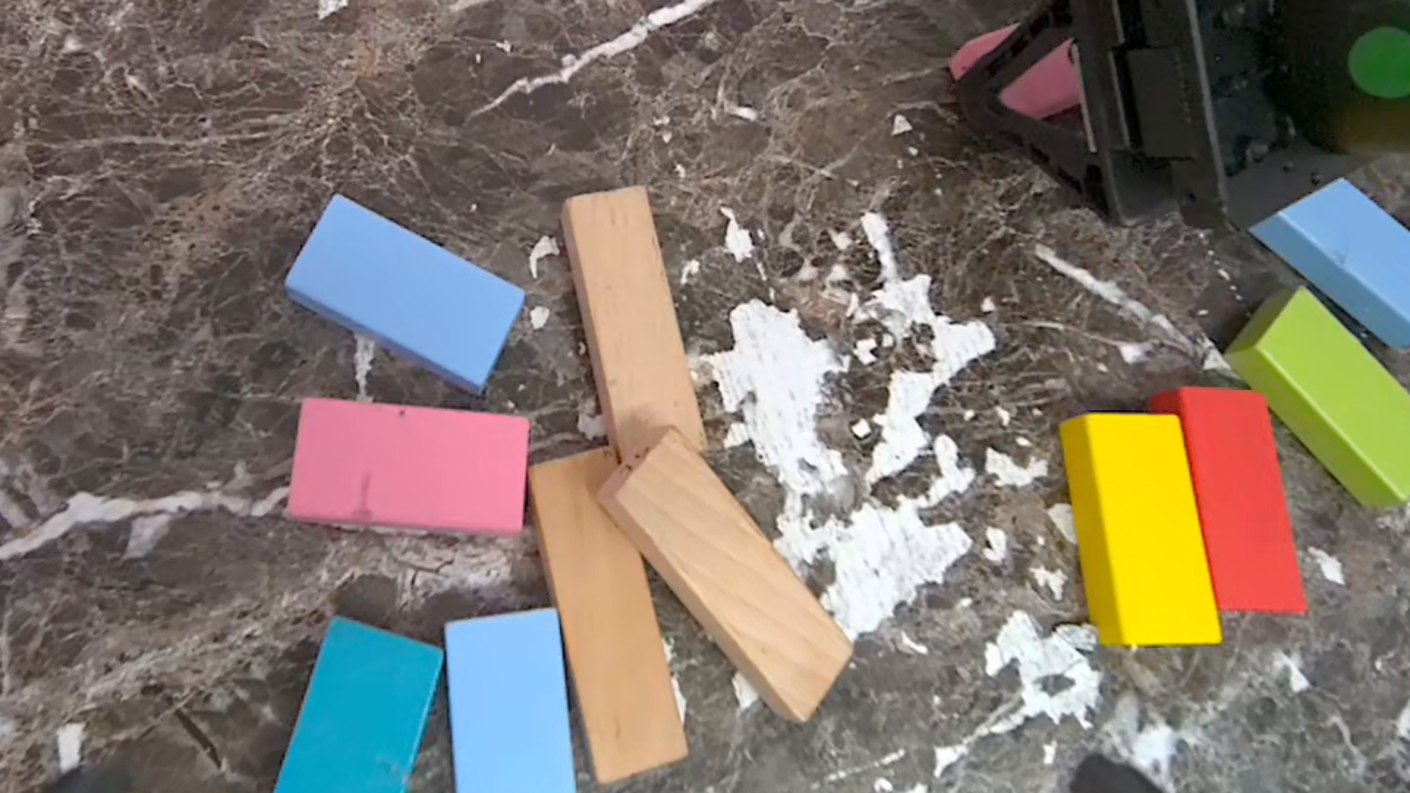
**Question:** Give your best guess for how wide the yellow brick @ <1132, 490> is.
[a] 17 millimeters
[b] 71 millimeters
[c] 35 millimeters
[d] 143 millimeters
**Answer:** [c]

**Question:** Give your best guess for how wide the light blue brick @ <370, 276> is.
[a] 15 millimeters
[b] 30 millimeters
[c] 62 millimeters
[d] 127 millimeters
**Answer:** [b]

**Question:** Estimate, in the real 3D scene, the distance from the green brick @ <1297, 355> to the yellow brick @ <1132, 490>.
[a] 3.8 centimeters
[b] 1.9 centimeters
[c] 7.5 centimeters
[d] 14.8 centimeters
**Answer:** [c]

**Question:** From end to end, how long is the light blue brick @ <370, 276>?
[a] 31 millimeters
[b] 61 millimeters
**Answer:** [b]

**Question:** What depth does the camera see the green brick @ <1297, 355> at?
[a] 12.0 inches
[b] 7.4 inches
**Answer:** [a]

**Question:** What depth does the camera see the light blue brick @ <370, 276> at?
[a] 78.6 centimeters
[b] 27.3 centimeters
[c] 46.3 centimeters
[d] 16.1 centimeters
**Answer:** [b]

